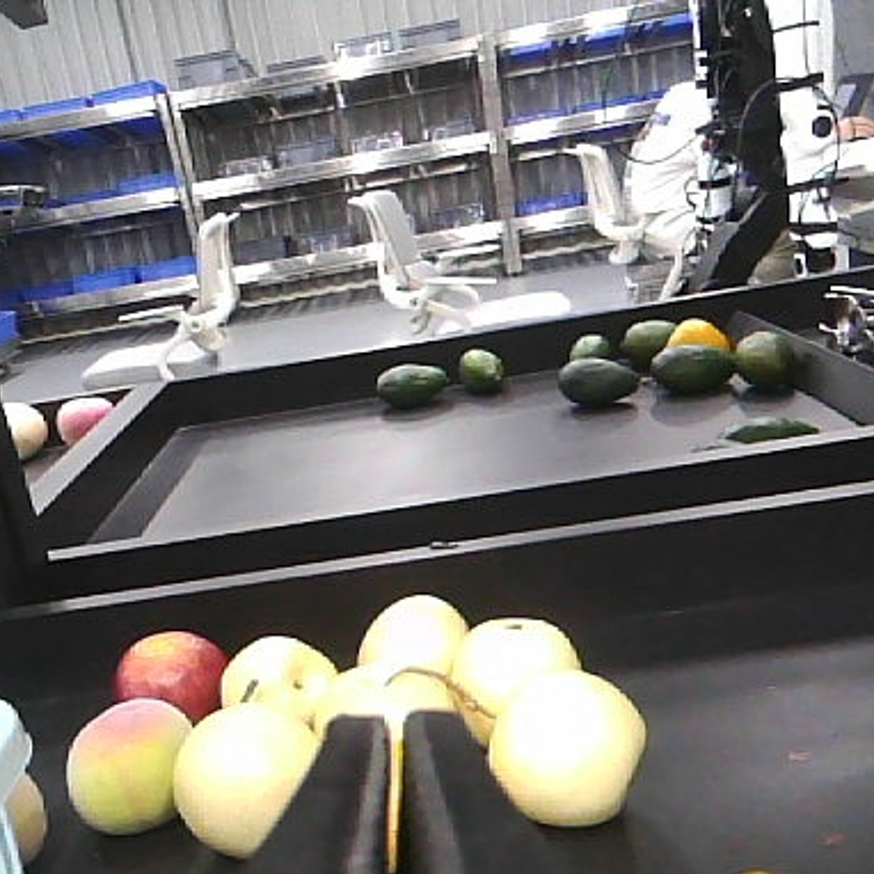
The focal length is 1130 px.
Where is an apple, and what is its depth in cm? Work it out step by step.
Position in the image: (124, 749)
Opposite edges: (112, 835), (137, 700)
Size in pixels = sqrt((137 - 112)**2 + (835 - 700)**2) = 137 px
Real size ~ 7.9 cm
Distance = focal length * real size / size in pixels = 1130 * 7.9 / 137 = 65.2 cm
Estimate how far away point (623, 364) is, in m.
1.52
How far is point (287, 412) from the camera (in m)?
1.63
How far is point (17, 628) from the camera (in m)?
0.86
